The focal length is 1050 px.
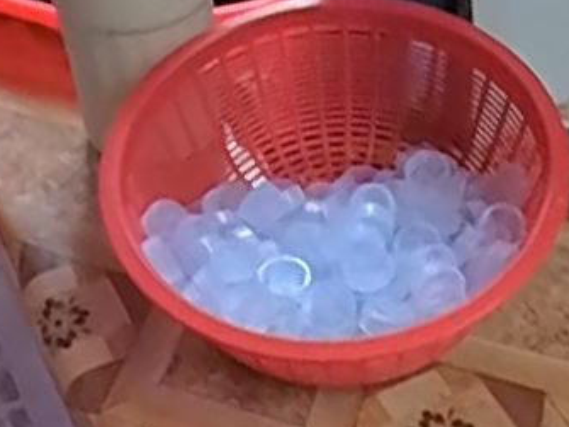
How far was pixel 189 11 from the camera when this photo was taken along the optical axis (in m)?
0.489

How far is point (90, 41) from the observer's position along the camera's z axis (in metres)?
0.490

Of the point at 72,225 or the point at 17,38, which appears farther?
the point at 17,38

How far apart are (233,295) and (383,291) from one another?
5.7cm

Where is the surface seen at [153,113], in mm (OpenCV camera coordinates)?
(-57, -44, 460)

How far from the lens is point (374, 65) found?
491mm

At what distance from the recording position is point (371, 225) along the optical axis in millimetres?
428

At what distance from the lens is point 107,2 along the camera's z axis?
47.6 centimetres

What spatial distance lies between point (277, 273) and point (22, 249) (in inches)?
6.12

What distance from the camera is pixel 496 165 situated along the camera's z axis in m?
0.462

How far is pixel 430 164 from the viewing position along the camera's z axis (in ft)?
1.527

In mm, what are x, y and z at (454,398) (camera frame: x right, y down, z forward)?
(71, 77, 435)

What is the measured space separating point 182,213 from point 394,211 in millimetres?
88

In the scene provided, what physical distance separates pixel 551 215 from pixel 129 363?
0.629 feet

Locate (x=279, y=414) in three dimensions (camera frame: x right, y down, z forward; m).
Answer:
(-0.002, 0.083, 0.438)

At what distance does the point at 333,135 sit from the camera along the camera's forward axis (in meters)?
0.514

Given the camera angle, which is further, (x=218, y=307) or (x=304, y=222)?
(x=304, y=222)

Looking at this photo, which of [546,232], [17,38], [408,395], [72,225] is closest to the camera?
[546,232]

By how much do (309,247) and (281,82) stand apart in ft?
0.350

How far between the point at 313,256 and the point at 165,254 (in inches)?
2.29

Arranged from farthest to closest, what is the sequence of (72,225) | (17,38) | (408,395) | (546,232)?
(17,38) > (72,225) > (408,395) > (546,232)

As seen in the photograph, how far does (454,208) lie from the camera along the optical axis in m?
0.441

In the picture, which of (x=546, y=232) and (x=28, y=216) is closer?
(x=546, y=232)
